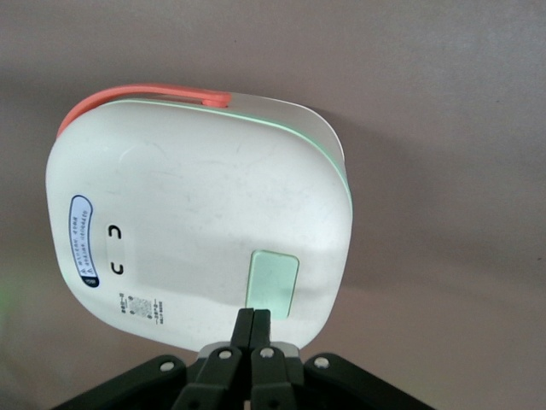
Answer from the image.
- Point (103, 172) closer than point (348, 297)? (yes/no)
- Yes
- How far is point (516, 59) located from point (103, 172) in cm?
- My estimate is 32.8cm.
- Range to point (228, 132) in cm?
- Estimated at 16.8cm.
